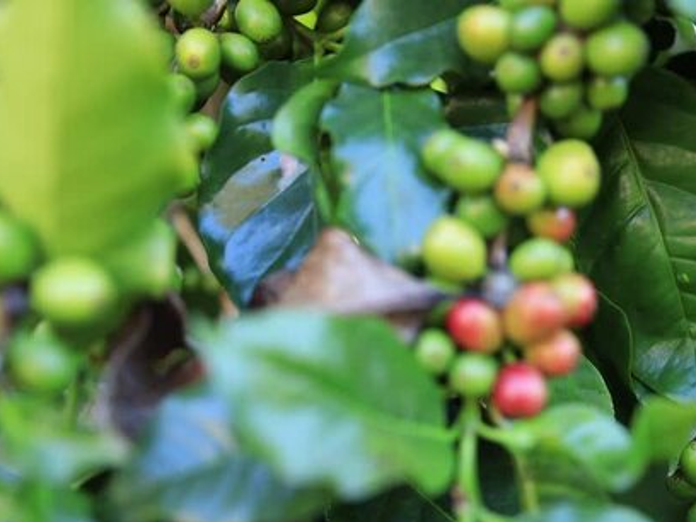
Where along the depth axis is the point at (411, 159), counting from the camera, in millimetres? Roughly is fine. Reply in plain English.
Seen from the camera, the point at (411, 159) lies at a depth of 376 millimeters.
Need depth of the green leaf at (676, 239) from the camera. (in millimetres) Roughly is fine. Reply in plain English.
From where the picture was taken, the green leaf at (676, 239) is about 439 millimeters away.
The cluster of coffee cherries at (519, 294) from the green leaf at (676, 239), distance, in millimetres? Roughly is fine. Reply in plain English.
Straight-line distance, the cluster of coffee cherries at (519, 294) to the green leaf at (676, 239): 100 millimeters.
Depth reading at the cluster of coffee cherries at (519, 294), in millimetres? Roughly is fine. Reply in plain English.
Along the camera's viewing axis, the cluster of coffee cherries at (519, 294) is 350 millimeters out.
